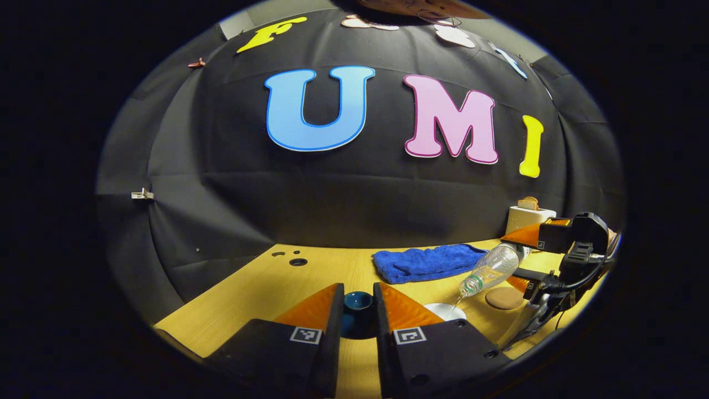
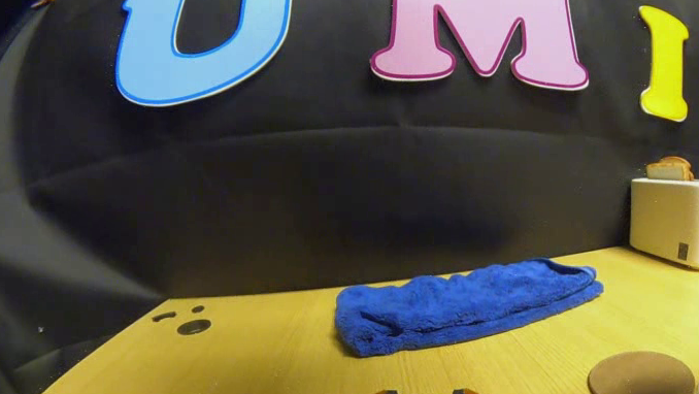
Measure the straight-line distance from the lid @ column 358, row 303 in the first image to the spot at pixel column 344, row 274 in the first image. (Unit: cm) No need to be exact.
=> 34 cm
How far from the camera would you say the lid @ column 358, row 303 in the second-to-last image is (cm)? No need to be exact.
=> 11 cm
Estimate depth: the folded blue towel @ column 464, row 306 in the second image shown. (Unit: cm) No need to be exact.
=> 34 cm
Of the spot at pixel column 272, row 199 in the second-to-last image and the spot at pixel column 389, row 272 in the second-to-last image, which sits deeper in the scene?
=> the spot at pixel column 272, row 199 in the second-to-last image
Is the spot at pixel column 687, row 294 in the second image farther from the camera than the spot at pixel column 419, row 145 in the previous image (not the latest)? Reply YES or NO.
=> NO
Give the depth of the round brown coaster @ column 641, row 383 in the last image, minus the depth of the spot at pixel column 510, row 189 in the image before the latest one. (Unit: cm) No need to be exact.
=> -36 cm
